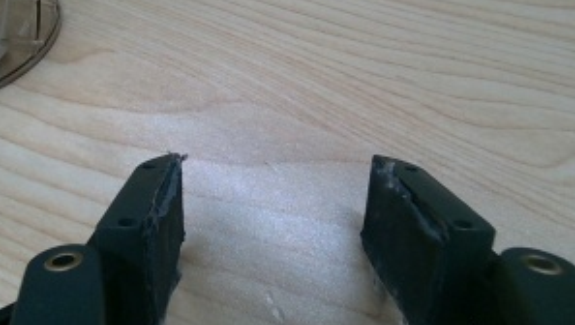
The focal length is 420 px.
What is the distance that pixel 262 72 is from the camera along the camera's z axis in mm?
142

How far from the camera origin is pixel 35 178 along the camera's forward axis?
0.118 meters

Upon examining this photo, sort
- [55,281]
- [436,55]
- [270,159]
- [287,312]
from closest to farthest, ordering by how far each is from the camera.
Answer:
[55,281] → [287,312] → [270,159] → [436,55]

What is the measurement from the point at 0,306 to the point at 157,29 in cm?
10.4

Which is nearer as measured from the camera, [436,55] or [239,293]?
[239,293]

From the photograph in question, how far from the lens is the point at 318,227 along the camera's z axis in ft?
0.372

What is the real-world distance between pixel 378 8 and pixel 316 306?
0.362 feet

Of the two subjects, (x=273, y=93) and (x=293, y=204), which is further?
(x=273, y=93)

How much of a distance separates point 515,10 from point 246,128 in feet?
0.351

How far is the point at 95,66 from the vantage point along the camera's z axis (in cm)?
14.2

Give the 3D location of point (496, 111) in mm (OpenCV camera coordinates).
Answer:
(63, -15, 136)

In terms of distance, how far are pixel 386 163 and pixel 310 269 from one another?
34 millimetres

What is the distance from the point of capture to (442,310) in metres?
0.073

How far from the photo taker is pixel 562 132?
5.20 inches

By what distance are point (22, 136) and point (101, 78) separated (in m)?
0.032

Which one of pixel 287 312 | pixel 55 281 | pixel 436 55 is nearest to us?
pixel 55 281

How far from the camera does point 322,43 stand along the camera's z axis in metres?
0.149

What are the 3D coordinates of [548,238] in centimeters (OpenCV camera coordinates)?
(6.6, 2.0, 11.5)

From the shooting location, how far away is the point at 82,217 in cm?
11.2

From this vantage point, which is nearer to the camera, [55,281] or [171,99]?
[55,281]

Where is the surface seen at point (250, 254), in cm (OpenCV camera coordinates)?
(-1.0, 2.4, 10.9)

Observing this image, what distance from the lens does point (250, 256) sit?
4.27 inches

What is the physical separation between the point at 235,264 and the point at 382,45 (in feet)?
0.298
